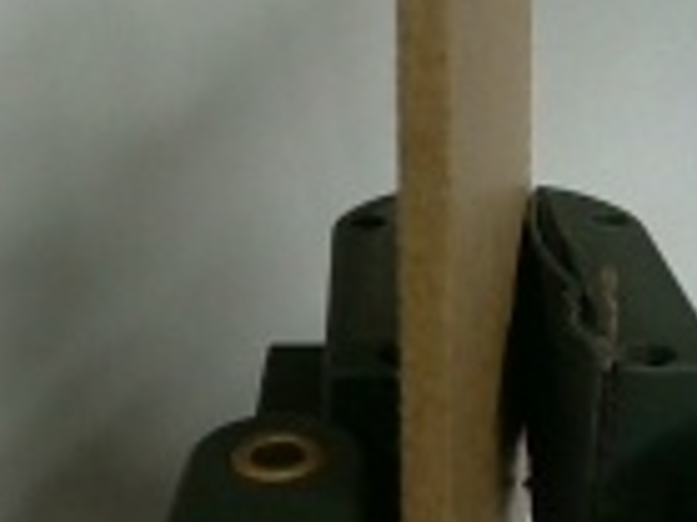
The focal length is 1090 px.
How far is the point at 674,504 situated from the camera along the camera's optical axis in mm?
77

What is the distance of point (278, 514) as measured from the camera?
69 mm

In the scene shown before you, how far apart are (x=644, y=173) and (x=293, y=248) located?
5.6 cm

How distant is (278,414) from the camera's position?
0.259 ft

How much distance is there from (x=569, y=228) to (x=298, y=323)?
0.063m

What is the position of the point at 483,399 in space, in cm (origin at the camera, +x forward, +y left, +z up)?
(7.6, -1.0, -1.0)

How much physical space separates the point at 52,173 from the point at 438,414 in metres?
0.108

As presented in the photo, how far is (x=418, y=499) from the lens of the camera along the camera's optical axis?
0.067 m

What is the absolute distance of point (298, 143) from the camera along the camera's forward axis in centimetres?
16.5

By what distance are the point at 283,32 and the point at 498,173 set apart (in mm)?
100

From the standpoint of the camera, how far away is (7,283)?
0.152 meters

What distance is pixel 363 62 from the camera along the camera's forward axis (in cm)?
17.3

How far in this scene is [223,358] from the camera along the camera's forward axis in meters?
0.149

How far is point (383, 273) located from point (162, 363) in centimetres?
6.3

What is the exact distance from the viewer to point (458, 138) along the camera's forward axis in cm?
6.6

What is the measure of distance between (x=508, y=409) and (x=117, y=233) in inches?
3.29

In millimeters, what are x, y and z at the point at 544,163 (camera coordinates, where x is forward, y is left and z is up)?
(168, -30, 15)

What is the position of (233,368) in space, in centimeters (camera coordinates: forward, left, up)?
(14.9, 1.6, -1.5)
